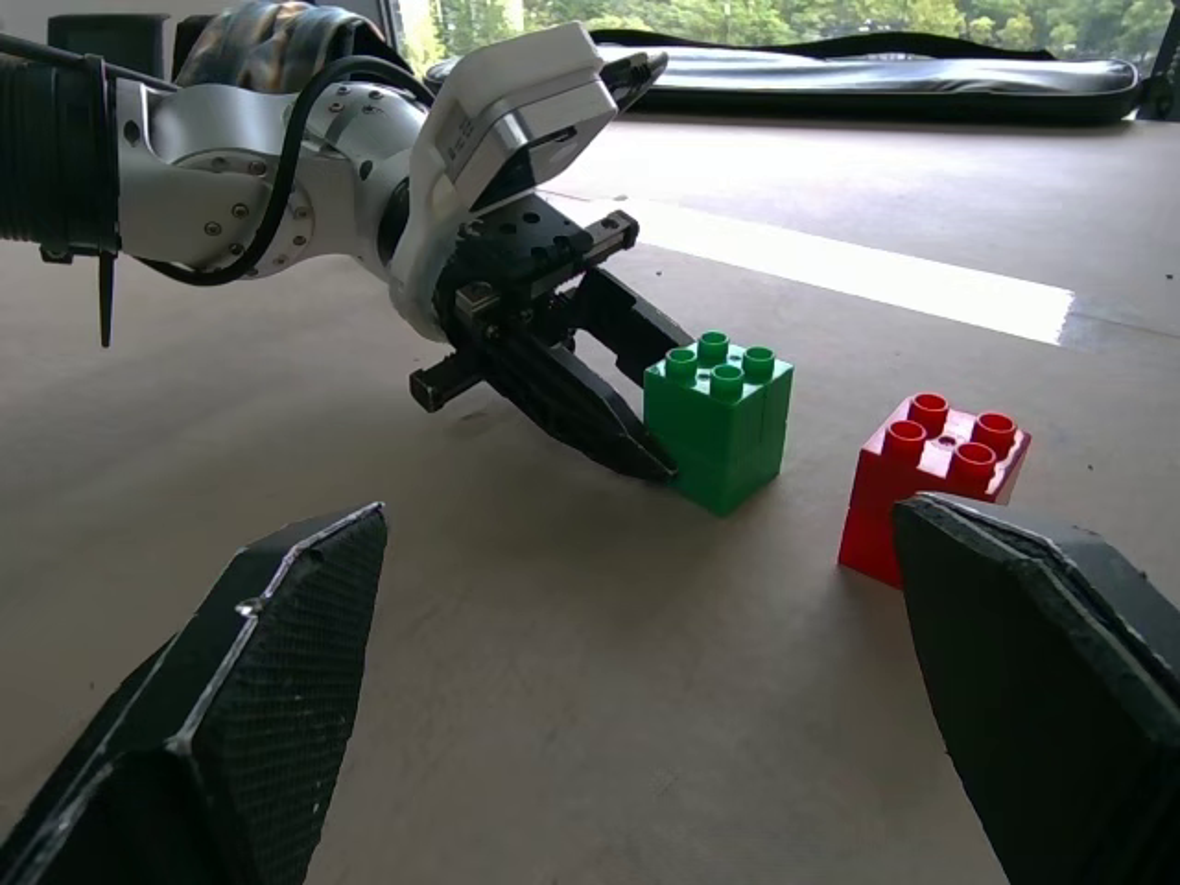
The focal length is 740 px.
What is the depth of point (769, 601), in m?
0.185
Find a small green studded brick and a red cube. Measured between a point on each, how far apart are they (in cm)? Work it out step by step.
Small green studded brick: at (714, 395), depth ≈ 20.2 cm
Red cube: at (932, 447), depth ≈ 18.1 cm
Gap across the image ≈ 5.2 cm
Depth gap = 20.2 - 18.1 = 2.1 cm
Total distance = √(gap across the image² + depth gap²) = √(5.2² + 2.1²) = 5.6 cm
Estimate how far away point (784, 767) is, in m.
0.147
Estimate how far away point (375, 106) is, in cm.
26.1
